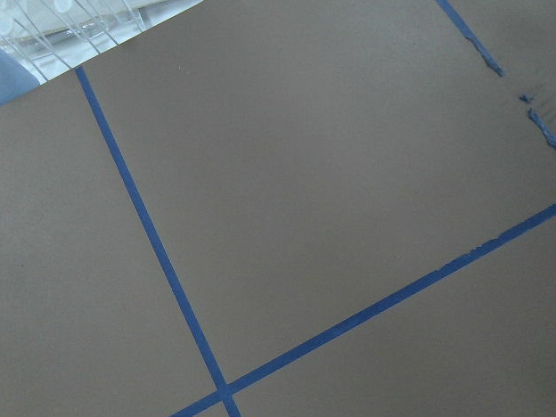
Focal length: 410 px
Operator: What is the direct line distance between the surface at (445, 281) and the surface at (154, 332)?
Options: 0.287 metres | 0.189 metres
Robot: 0.287 metres
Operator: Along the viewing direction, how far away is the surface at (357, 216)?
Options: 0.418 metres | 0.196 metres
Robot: 0.418 metres
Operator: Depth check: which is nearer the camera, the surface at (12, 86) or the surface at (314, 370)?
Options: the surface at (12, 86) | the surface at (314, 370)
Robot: the surface at (314, 370)
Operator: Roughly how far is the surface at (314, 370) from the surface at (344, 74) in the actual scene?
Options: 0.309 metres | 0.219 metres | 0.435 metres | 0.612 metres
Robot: 0.309 metres
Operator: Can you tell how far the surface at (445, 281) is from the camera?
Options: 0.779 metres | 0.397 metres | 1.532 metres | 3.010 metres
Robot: 0.397 metres
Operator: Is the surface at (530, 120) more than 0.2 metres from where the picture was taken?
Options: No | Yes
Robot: Yes
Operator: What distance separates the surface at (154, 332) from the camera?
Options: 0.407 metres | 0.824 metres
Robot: 0.407 metres
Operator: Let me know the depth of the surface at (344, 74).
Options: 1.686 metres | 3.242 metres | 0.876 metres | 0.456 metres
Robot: 0.456 metres
